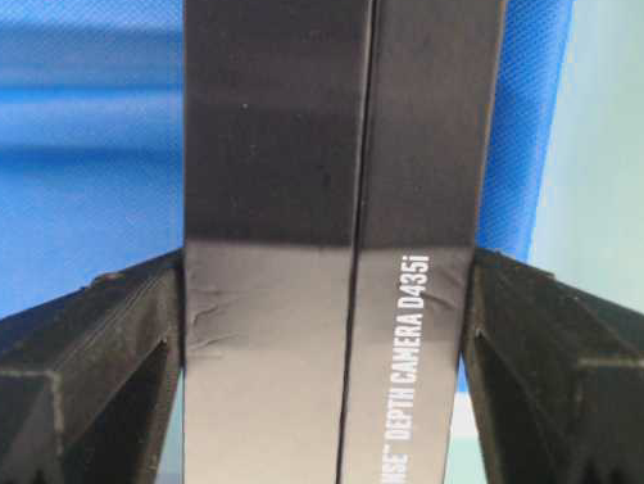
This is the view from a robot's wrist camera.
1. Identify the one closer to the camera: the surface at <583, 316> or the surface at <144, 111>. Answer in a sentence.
Comparing the surface at <583, 316> and the surface at <144, 111>, the smaller distance from the camera belongs to the surface at <583, 316>.
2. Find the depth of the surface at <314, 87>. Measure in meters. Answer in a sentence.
The surface at <314, 87> is at a depth of 0.156 m.
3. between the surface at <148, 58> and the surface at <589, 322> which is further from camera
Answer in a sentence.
In this photo, of the surface at <148, 58> and the surface at <589, 322>, the more distant one is the surface at <148, 58>.
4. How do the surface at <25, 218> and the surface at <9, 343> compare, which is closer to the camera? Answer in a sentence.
Between the surface at <25, 218> and the surface at <9, 343>, the one more in the foreground is the surface at <9, 343>.
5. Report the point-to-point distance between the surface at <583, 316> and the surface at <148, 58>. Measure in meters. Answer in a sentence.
Measured in 3D, the distance from the surface at <583, 316> to the surface at <148, 58> is 0.151 m.
